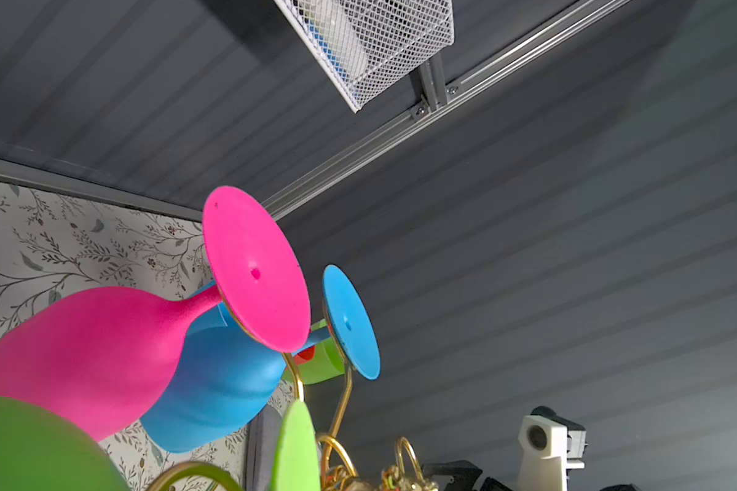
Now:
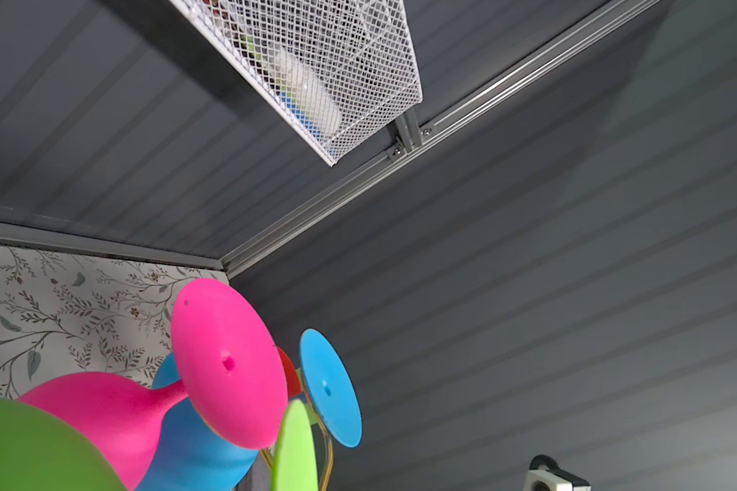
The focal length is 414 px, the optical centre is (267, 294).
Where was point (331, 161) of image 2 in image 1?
[355, 106]
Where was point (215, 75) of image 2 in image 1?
[239, 14]
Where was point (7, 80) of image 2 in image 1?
[31, 8]
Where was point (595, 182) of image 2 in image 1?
[627, 146]
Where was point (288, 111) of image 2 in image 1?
[316, 43]
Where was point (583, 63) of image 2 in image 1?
[623, 18]
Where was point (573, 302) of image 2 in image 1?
[595, 270]
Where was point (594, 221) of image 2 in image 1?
[622, 187]
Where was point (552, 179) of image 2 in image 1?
[581, 142]
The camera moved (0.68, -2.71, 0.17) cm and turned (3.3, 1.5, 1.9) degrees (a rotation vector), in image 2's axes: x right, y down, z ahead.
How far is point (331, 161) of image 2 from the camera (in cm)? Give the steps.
In image 1: (355, 106)
Lens distortion: small, but non-square pixels can throw off triangulation
Depth ≈ 43.5 cm
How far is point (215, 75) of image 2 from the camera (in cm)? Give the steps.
In image 1: (239, 14)
Lens distortion: small, but non-square pixels can throw off triangulation
Depth ≈ 44.4 cm
